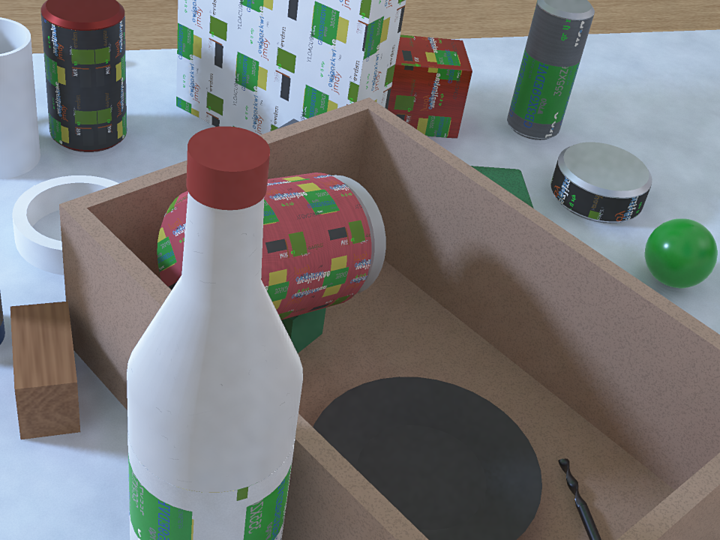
A gripper closing on the can at (601, 182) needs an opening of about 3.3 in.
The estimated length of the block at (44, 370) is 3.4 in.
The block at (44, 370) has a width of 1.4 in.
Of the can at (601, 182) and the bottle at (215, 367), the one farther from the camera is the can.
